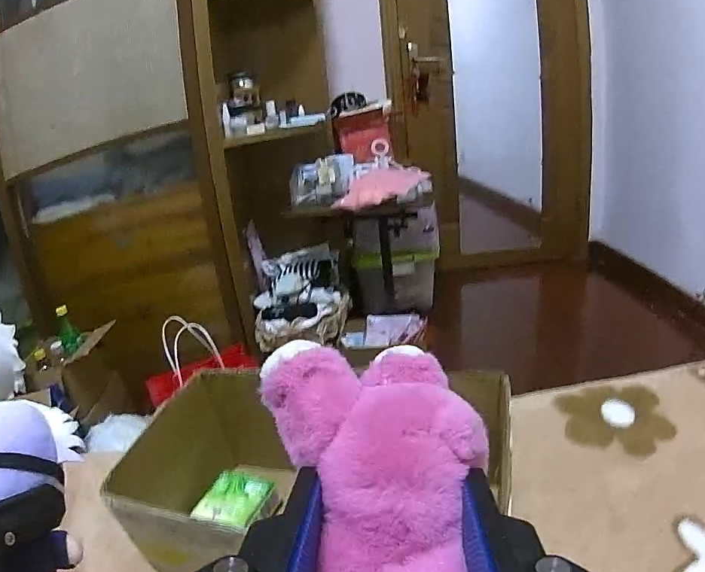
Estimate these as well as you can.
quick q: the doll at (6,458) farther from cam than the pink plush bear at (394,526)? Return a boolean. true
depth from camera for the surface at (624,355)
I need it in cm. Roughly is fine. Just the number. 133
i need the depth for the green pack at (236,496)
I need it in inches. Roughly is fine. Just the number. 13
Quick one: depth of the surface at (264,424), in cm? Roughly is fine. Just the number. 36
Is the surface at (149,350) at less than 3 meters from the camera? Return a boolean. true
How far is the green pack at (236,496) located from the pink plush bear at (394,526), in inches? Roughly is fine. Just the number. 11
